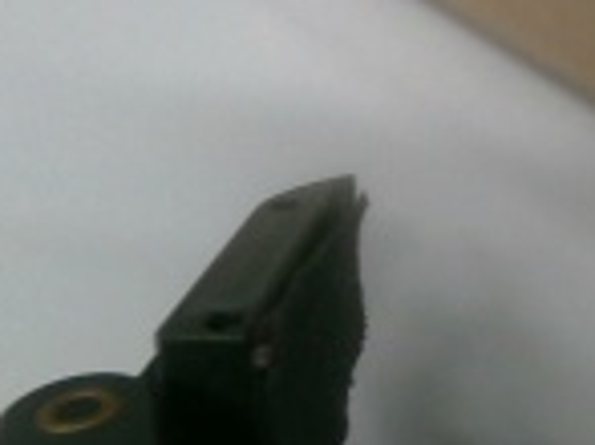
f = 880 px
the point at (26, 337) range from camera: 5 inches
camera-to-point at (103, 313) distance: 5 inches
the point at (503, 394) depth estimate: 5 inches
